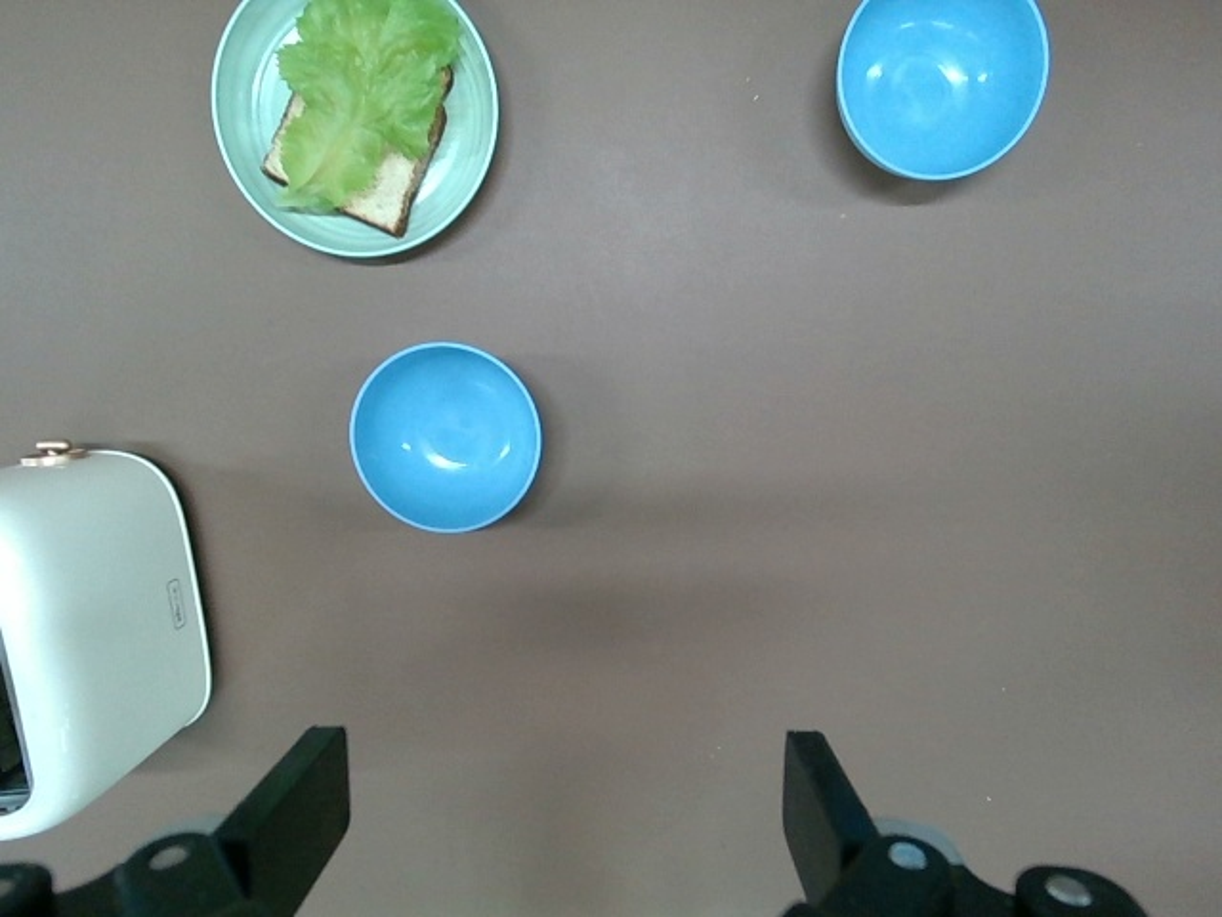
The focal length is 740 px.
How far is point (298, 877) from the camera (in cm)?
12.7
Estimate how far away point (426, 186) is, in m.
0.536
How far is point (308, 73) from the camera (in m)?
0.490
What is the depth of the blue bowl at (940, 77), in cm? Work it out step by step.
Actual span ≈ 13.2 cm
Opposite edges: (837, 89), (1045, 89)
Apparent span = 1045 - 837 = 208 px
Depth = focal length * actual span / apparent span = 740 * 13.2 / 208 = 47.0 cm
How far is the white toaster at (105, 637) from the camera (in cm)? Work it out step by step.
Actual span ≈ 23.9 cm
Opposite edges: (105, 451), (105, 791)
Apparent span = 791 - 451 = 340 px
Depth = focal length * actual span / apparent span = 740 * 23.9 / 340 = 52.0 cm
